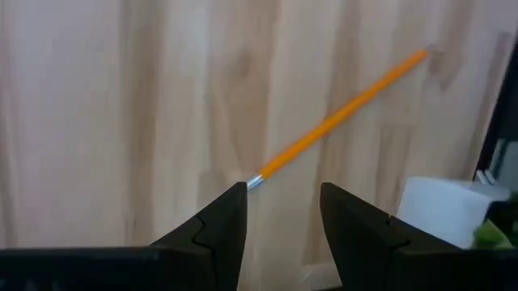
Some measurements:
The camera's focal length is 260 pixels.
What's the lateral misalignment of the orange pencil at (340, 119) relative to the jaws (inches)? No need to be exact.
right by 2 in
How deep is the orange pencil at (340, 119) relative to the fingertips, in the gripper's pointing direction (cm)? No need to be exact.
9 cm
